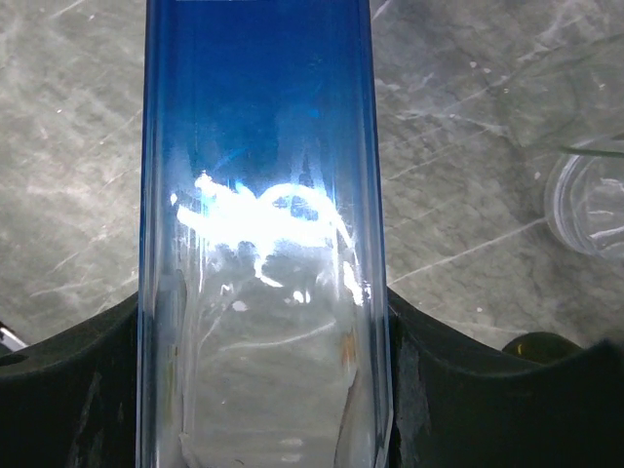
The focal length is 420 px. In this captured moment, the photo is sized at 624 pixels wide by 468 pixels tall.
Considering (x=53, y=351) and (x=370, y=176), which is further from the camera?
(x=370, y=176)

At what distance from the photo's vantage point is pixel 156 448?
10.5cm

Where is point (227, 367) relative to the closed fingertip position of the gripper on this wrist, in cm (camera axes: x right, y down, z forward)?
(-0.9, 1.8, -3.7)

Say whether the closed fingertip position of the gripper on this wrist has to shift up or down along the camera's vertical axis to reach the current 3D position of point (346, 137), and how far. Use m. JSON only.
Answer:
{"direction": "up", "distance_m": 0.046}

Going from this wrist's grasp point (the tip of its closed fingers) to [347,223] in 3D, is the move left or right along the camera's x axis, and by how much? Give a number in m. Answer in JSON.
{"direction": "right", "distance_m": 0.023}

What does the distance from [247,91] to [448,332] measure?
0.269 ft

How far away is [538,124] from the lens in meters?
0.30

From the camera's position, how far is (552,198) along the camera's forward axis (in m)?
0.31

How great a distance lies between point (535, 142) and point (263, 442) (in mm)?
286

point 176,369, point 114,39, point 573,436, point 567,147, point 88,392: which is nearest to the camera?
point 573,436

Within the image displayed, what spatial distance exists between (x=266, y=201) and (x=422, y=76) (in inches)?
8.46

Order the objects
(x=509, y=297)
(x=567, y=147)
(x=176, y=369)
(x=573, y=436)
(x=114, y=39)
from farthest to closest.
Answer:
(x=509, y=297) > (x=567, y=147) > (x=114, y=39) > (x=176, y=369) > (x=573, y=436)

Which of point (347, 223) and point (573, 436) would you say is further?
point (347, 223)

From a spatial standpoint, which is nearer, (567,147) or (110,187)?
(110,187)

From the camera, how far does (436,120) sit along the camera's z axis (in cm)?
29.5

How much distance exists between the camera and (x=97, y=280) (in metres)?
0.29

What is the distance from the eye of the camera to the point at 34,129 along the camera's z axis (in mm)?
266

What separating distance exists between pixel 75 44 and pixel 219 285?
0.23 meters

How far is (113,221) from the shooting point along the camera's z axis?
0.29m

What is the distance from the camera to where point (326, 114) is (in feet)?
0.40

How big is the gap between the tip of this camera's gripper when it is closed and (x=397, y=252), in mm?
183

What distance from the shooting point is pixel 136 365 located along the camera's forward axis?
9.8cm

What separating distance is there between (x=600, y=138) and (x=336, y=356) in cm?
29.7

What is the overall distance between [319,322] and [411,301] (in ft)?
0.73

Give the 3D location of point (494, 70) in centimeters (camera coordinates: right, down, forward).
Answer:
(12.4, -11.1, 29.2)

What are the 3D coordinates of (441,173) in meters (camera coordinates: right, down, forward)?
(0.091, -0.043, 0.305)

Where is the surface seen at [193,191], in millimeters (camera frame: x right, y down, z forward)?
(-32, -12, 113)
